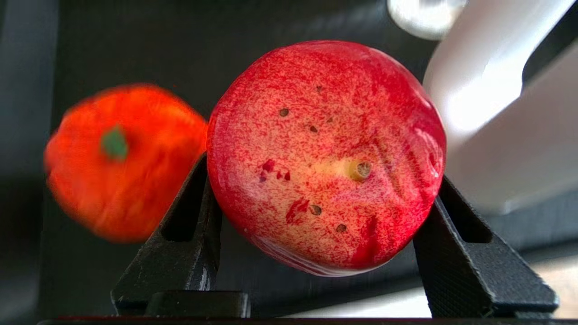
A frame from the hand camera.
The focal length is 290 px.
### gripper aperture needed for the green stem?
around 0.012 metres

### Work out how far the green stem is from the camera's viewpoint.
around 0.140 metres

